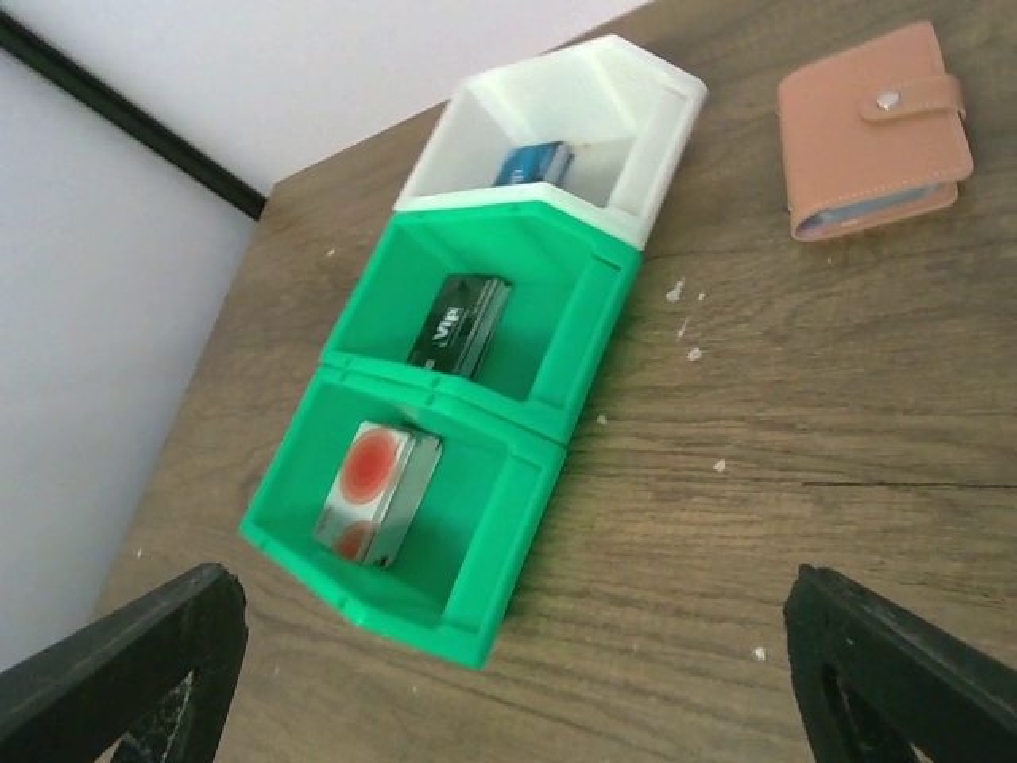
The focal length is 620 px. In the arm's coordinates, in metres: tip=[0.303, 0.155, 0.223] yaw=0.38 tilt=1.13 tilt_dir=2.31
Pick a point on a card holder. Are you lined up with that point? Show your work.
Card holder: pixel (877, 151)
Where the gripper would land if it went straight down: (833, 710)
Offset right in the image ≈ 0.088 m
Offset up in the image ≈ 0.234 m
Image right, in the arm's axes = (cos(yaw), sin(yaw)) = (cos(0.38), sin(0.38)) = (0.929, 0.371)
Image up, in the arm's axes = (-sin(yaw), cos(yaw)) = (-0.371, 0.929)
Move = offset right × image right + offset up × image up = 0.088 × (0.929, 0.371) + 0.234 × (-0.371, 0.929) = (-0.005, 0.250) m
Goal = tip + move = (0.303, 0.155) + (-0.005, 0.250) = (0.298, 0.405) m
Length of the move = √((-0.005)² + 0.250²) = 0.250 m
Lined up (within 0.02 m)? 0.250 ≥ 0.02, so no
